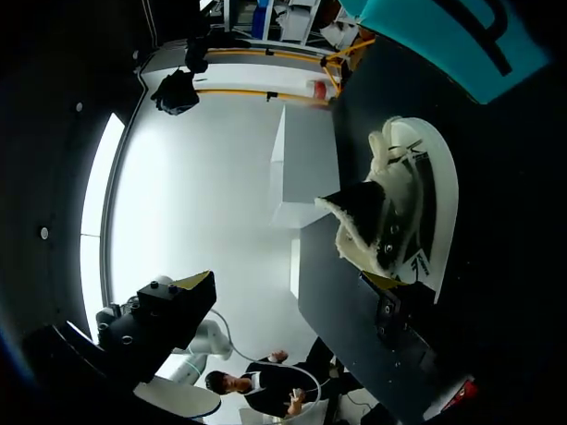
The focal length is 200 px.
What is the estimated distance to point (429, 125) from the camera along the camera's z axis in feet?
0.512

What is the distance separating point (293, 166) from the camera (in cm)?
44.3

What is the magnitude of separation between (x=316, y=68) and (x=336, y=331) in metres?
2.343

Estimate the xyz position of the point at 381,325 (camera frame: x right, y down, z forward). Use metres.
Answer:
(0.046, 0.054, 0.073)

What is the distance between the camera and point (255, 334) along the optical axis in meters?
1.537

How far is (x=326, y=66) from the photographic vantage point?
1679 mm

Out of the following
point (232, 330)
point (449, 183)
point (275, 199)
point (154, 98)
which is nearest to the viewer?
point (449, 183)

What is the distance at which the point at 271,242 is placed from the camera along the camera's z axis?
5.413 ft

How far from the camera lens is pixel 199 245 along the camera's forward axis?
1567mm

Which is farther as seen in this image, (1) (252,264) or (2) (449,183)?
(1) (252,264)

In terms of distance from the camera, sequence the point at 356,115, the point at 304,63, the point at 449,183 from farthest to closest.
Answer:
the point at 304,63, the point at 356,115, the point at 449,183

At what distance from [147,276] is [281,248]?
52.24 inches

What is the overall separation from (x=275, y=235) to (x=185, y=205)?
84.3 cm

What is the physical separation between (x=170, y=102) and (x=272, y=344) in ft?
7.400

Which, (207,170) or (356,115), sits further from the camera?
(207,170)

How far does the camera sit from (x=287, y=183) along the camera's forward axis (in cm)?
43.3

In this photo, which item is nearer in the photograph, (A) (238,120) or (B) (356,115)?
(B) (356,115)

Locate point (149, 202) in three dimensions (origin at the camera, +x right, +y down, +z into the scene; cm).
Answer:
(-127.9, -8.3, 154.5)

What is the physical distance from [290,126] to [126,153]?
2.136 m

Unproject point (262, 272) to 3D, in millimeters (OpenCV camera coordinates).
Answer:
(-183, 511, 1614)

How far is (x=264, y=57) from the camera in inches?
64.21

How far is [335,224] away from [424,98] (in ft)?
1.158

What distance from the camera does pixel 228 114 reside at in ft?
5.650
